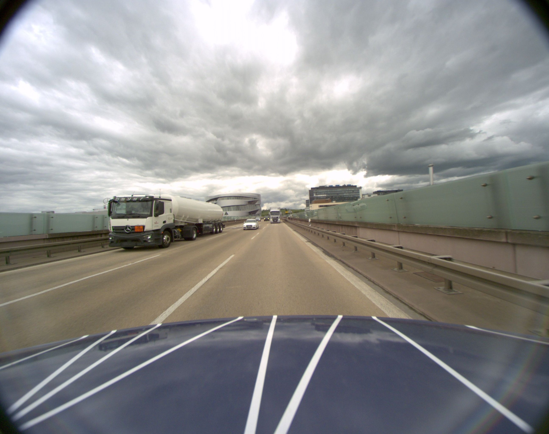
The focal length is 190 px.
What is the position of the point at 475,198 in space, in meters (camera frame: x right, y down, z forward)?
(3.90, -0.41, 3.77)

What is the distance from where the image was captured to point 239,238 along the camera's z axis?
16218 mm

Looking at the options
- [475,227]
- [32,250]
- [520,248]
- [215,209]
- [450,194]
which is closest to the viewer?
[520,248]

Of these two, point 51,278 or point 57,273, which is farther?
point 57,273

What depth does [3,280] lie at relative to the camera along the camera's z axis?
5975 mm

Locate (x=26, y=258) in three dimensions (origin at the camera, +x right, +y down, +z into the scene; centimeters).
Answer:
(-1116, 174, 864)

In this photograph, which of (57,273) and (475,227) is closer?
(475,227)

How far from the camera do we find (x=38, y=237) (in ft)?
29.8

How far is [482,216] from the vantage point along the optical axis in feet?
12.0

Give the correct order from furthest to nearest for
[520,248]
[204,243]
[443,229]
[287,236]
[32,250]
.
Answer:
[287,236] → [204,243] → [32,250] → [443,229] → [520,248]

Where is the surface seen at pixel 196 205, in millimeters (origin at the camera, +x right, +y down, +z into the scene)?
(-6529, -1129, 15946)

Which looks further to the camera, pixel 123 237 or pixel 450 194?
pixel 123 237

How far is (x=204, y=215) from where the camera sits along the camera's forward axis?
55.8 feet

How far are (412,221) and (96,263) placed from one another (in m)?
11.9

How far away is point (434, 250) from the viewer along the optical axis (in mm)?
4819

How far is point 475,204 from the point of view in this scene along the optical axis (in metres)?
3.73

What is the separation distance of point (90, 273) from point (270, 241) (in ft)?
29.2

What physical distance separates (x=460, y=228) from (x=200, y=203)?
56.3 feet

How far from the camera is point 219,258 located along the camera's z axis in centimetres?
835

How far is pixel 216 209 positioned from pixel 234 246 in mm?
10472

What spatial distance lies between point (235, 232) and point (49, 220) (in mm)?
14689

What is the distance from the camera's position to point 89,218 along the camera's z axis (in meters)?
11.5

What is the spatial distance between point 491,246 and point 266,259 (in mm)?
6144
